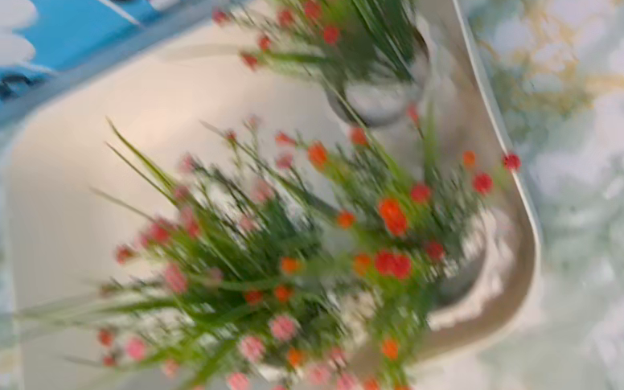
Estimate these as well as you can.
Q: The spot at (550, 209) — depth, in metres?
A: 0.350 m.
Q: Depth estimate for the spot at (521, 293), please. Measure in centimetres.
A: 28.4 cm.
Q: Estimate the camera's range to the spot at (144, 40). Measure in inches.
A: 21.6 in.
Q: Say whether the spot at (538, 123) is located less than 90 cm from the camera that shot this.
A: Yep.
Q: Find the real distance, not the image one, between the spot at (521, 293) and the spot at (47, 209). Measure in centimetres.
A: 39.5 cm.
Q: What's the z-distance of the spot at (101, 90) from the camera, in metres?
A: 0.471 m.
